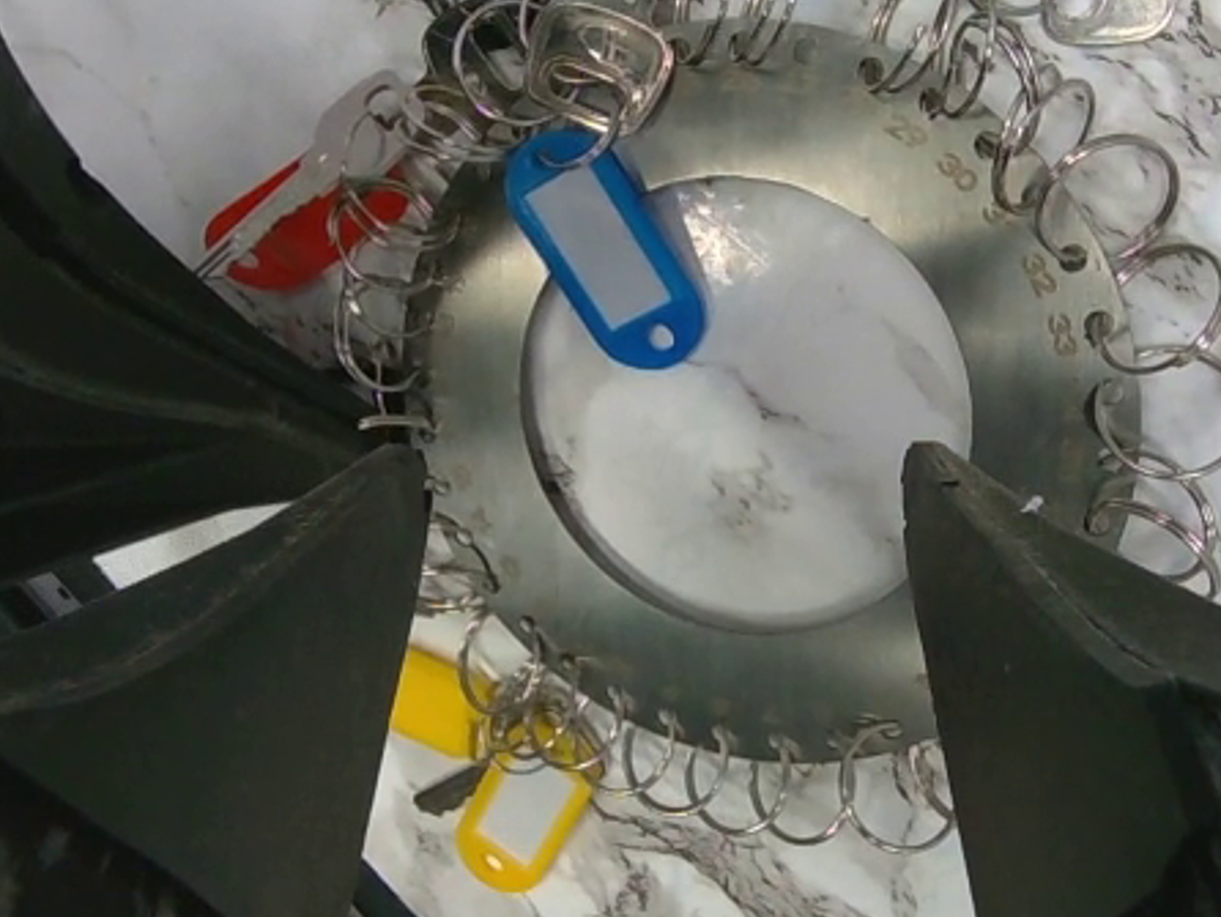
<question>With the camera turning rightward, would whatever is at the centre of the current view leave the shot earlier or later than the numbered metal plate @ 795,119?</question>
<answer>earlier</answer>
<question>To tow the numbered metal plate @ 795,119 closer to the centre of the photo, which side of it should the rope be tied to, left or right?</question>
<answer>left</answer>
